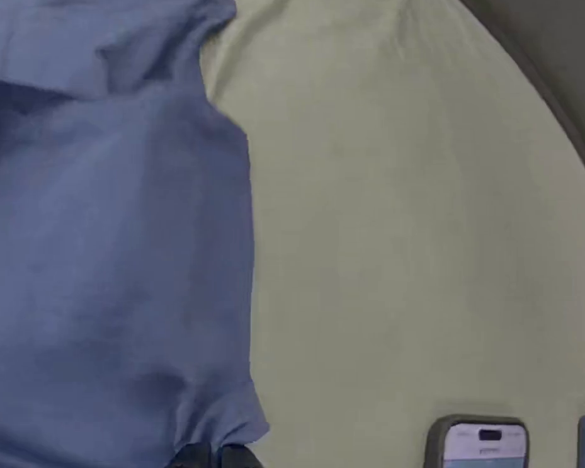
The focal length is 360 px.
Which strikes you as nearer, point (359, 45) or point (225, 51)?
point (225, 51)

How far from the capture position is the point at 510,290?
213 mm

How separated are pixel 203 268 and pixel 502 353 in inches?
7.27

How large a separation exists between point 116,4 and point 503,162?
0.398m

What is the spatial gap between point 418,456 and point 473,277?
0.363 ft

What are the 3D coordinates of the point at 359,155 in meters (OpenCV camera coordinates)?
(0.043, -0.049, 0.224)

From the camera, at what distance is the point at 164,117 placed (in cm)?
23.7

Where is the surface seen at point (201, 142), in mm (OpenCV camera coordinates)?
(-62, -66, 246)

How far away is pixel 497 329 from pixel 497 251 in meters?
0.058

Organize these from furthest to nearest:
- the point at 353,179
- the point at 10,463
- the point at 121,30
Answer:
the point at 121,30 > the point at 353,179 > the point at 10,463

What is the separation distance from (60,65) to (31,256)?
0.587 ft

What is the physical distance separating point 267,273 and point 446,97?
260 millimetres

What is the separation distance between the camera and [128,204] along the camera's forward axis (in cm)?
19.4

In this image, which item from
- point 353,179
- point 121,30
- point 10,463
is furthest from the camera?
point 121,30

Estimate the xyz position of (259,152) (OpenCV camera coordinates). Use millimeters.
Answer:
(-18, -48, 208)

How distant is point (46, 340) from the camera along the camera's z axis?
14.7 centimetres

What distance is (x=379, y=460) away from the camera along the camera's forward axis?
0.441 feet

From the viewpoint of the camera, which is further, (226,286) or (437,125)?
(437,125)

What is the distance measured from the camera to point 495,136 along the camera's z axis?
30.8cm

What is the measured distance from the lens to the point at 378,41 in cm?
32.8

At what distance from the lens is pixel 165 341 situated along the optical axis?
0.546 feet

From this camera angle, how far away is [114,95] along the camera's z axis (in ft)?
0.788
